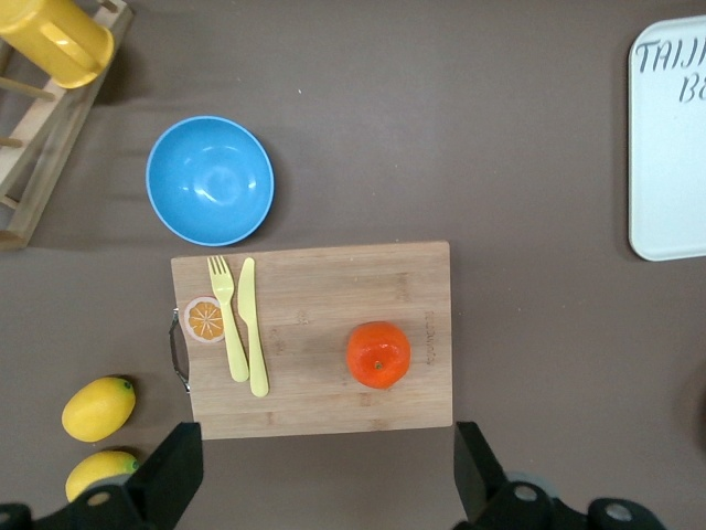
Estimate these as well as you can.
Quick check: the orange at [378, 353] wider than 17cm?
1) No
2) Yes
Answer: 1
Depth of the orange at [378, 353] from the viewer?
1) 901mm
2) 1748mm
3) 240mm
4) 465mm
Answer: 4
